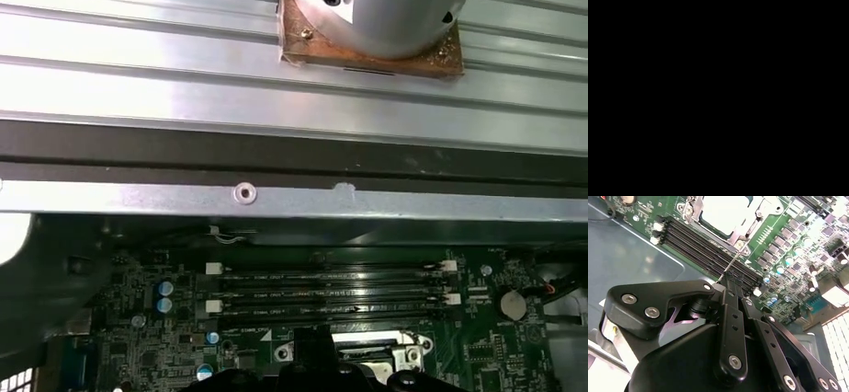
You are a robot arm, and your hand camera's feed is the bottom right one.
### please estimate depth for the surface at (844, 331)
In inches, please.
Looks like 6.1 inches.

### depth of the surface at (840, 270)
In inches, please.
Estimated at 6.9 inches.

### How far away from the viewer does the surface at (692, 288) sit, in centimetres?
Looks like 10.2 centimetres.

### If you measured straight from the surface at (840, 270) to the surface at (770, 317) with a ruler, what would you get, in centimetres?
Close to 11.9 centimetres.

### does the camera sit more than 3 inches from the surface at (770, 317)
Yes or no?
yes

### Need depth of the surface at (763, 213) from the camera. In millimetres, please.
Its depth is about 164 millimetres.

